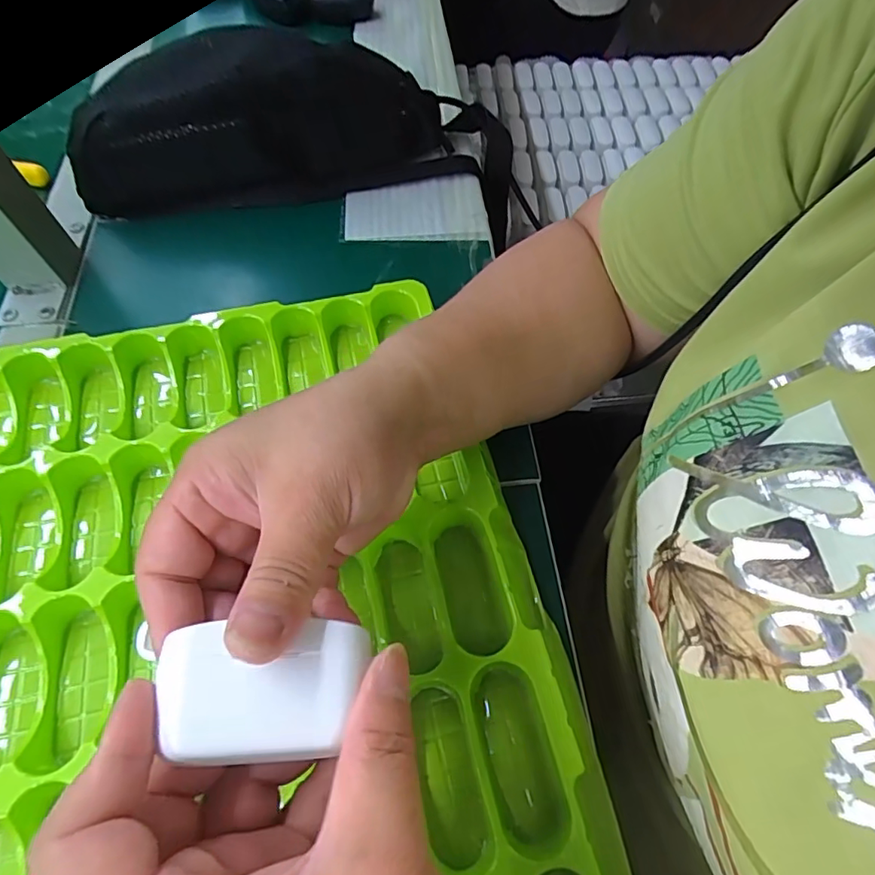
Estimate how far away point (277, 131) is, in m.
0.373
